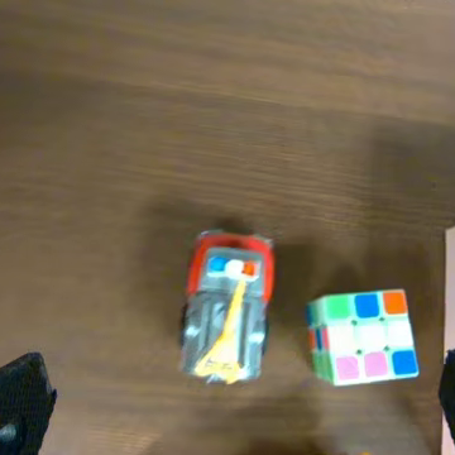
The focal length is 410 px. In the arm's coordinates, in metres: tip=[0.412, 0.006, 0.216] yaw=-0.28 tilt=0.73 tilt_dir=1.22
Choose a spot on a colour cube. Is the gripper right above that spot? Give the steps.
Colour cube: pixel (362, 335)
Where the gripper would land: (232, 356)
Offset right in the picture ~ 0.084 m
Offset up in the picture ~ 0.014 m
Picture right, in the arm's axes = (cos(yaw), sin(yaw)) = (cos(-0.28), sin(-0.28)) = (0.961, -0.276)
Picture up, in the arm's axes = (-sin(yaw), cos(yaw)) = (0.276, 0.961)
Move = offset right * picture right + offset up * picture up = 0.084 * (0.961, -0.276) + 0.014 * (0.276, 0.961) = (0.085, -0.010) m
New position = tip + move = (0.412, 0.006) + (0.085, -0.010) = (0.497, -0.004) m
Length of the move = sqrt(0.085**2 + (-0.010)**2) = 0.086 m
Lined up (within 0.02 m)? 0.086 >= 0.02, so no
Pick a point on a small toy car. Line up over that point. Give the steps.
Small toy car: pixel (228, 307)
Where the gripper would land: (232, 356)
Offset right in the picture ~ -0.003 m
Offset up in the picture ~ 0.029 m
Picture right, in the arm's axes = (cos(yaw), sin(yaw)) = (cos(-0.28), sin(-0.28)) = (0.961, -0.276)
Picture up, in the arm's axes = (-sin(yaw), cos(yaw)) = (0.276, 0.961)
Move = offset right * picture right + offset up * picture up = -0.003 * (0.961, -0.276) + 0.029 * (0.276, 0.961) = (0.005, 0.029) m
New position = tip + move = (0.412, 0.006) + (0.005, 0.029) = (0.417, 0.035) m
Length of the move = sqrt(0.005**2 + 0.029**2) = 0.029 m
Lined up to begin with (within 0.02 m)? 0.029 >= 0.02, so no
